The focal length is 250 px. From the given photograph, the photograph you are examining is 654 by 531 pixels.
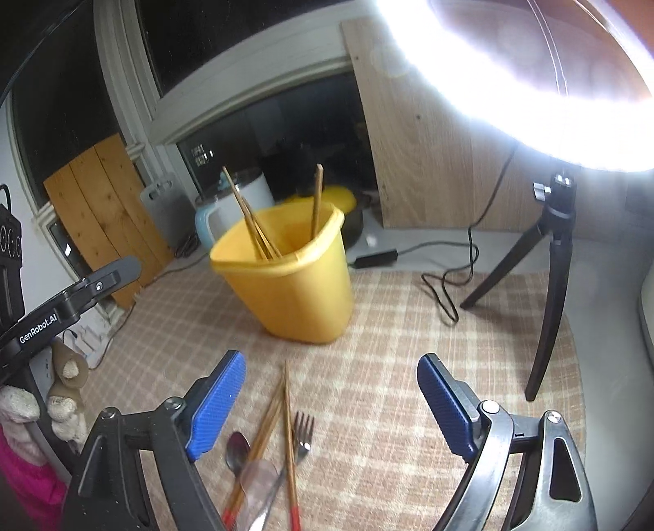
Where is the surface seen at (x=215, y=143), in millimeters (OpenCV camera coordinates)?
(-322, -400, 579)

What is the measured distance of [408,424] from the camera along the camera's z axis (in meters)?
0.209

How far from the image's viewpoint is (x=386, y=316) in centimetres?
31.6

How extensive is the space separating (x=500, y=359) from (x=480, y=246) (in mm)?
215

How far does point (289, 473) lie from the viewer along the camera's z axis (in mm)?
192

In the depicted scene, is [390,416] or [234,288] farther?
[234,288]

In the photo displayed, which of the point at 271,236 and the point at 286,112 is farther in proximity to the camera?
the point at 286,112

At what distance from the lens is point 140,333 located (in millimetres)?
432

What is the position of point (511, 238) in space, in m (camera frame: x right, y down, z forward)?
(0.328, -0.081, 0.359)

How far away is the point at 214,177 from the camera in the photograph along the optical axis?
0.670 meters

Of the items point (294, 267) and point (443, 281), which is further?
point (443, 281)

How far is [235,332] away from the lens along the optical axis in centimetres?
36.7

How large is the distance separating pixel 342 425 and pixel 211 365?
21.3 cm

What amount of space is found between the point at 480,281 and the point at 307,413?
287mm

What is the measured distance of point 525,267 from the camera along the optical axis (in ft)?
0.988

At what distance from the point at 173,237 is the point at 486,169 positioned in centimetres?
82.6

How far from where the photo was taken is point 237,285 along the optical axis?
0.864 ft
